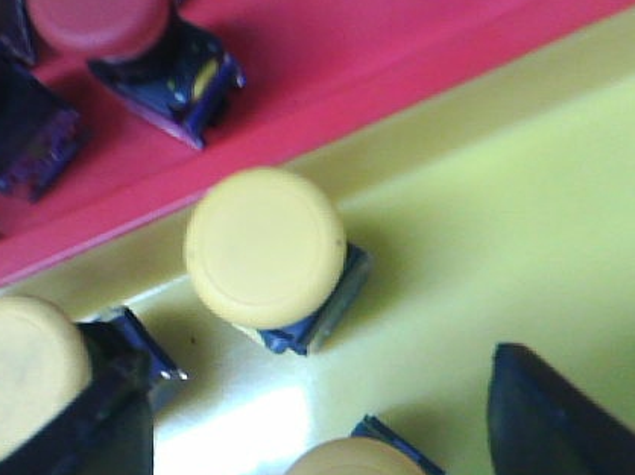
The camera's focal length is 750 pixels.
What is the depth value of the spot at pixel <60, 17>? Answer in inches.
7.5 inches
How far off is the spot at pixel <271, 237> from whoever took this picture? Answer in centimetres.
17.5 centimetres
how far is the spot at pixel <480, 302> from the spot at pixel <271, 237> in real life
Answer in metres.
0.095 metres
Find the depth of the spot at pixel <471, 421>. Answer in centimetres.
23.5 centimetres
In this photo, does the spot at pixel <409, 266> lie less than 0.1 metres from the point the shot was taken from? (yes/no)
no
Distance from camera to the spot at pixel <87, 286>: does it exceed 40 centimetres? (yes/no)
no
